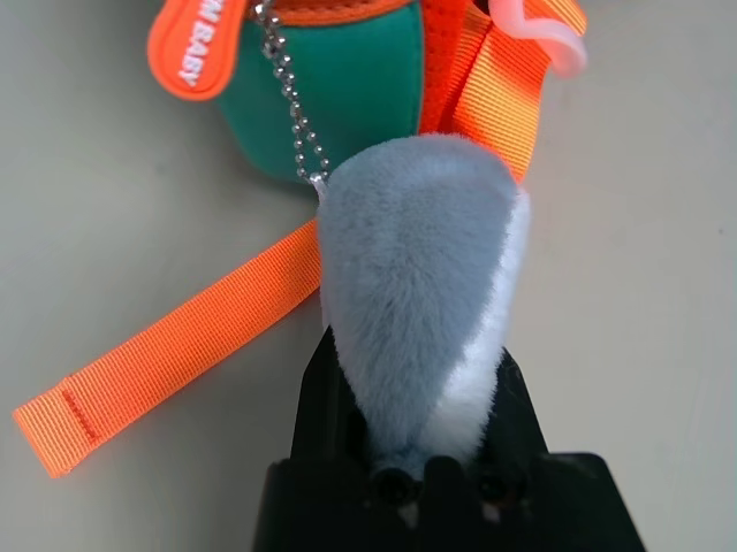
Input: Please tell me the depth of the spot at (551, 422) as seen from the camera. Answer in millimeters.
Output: approximately 161 mm
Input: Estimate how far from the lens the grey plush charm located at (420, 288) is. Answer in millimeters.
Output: approximately 79 mm
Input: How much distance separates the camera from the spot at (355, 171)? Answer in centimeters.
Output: approximately 9.8 cm
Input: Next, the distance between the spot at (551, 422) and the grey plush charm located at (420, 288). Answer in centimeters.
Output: approximately 11.1 cm
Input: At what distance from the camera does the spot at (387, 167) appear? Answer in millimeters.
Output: approximately 95 mm
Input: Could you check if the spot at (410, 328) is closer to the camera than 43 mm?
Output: nope
